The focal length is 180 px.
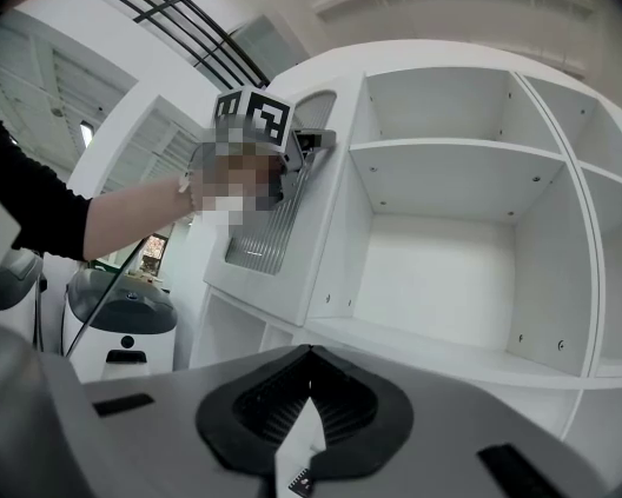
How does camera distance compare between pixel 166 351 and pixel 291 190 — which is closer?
pixel 291 190

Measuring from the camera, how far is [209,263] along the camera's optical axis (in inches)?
15.82

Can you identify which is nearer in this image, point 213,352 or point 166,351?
point 213,352

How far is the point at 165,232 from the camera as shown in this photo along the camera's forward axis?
16.882ft

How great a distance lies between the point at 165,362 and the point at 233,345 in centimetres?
50.7

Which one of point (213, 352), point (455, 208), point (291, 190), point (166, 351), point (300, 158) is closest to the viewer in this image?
point (300, 158)

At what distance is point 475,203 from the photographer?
0.995ft

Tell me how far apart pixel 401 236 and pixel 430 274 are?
12.6 centimetres

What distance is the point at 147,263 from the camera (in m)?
4.52

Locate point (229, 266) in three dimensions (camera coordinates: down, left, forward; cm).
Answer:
(3.6, 17.3, 35.4)

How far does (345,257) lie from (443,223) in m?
0.29

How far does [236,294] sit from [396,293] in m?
0.36

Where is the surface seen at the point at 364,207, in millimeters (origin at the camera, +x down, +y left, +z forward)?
(-100, -128, 415)

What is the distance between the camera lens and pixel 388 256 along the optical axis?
44.2 cm

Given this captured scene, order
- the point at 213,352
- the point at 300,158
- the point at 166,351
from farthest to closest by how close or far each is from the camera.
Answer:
the point at 166,351, the point at 213,352, the point at 300,158

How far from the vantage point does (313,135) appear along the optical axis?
0.803ft

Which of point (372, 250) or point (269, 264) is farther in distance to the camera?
point (372, 250)

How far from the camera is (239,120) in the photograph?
16.3 centimetres

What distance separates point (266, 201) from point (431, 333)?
435mm

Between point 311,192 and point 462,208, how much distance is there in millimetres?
353

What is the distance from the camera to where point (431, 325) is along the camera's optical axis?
0.34 metres

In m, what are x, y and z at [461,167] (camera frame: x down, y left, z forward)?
(-0.148, -0.263, 0.246)

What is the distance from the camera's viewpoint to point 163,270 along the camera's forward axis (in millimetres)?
4703
